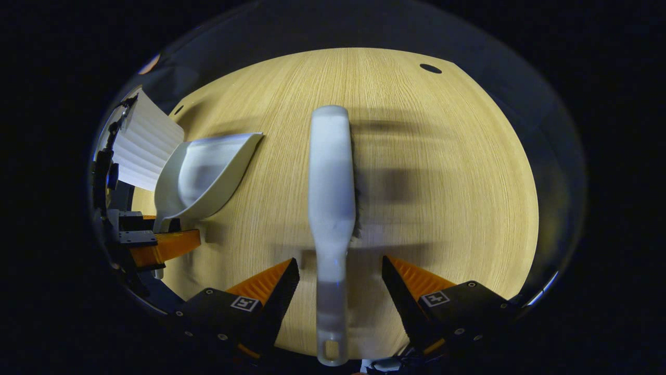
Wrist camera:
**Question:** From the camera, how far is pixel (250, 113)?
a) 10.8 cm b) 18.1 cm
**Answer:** b

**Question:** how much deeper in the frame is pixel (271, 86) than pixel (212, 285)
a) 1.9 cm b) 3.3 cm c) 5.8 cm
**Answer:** c

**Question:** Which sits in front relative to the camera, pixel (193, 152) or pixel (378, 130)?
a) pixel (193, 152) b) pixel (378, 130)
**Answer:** b

